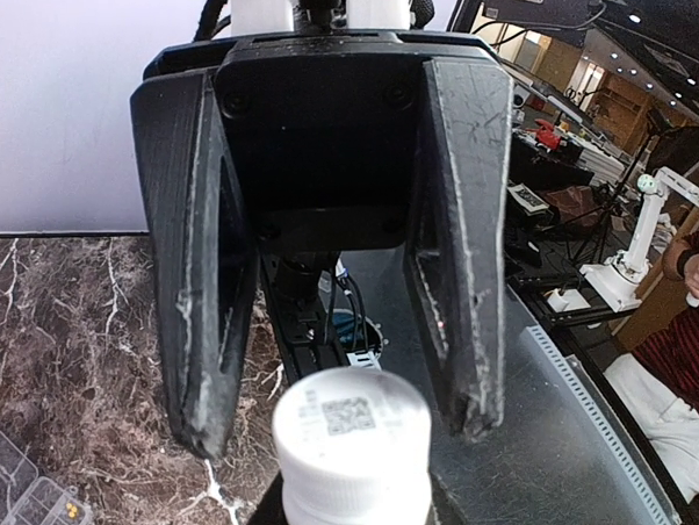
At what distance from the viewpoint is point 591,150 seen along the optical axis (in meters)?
3.435

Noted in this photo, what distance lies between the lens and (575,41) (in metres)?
0.469

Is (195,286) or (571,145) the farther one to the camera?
(571,145)

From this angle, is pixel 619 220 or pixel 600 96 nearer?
pixel 619 220

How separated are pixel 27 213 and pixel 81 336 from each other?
319 millimetres

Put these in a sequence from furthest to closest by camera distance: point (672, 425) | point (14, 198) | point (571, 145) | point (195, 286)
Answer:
point (571, 145) → point (672, 425) → point (14, 198) → point (195, 286)

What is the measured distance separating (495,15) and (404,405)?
82.0cm

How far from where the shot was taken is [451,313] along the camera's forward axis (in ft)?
0.220

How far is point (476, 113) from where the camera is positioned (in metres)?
0.078

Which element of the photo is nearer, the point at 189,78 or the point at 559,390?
the point at 189,78

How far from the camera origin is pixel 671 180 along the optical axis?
2.232ft

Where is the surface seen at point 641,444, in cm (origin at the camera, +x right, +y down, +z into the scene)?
(52.0, 32.0, 52.5)

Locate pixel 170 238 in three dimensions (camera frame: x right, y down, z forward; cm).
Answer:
(-3.2, -0.4, 6.5)

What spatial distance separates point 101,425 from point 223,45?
40.7cm

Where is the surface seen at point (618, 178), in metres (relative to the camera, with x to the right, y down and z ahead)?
(2.877, -0.914, 3.543)

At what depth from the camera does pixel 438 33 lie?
4.05 inches

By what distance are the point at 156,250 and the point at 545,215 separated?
10.880 ft

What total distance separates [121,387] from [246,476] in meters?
0.174

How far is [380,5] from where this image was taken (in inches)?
3.92

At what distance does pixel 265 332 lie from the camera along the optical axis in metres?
0.516

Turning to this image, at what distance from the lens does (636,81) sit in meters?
3.414

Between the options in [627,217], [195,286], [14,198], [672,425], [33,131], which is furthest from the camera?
[627,217]

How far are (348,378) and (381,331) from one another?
0.516m
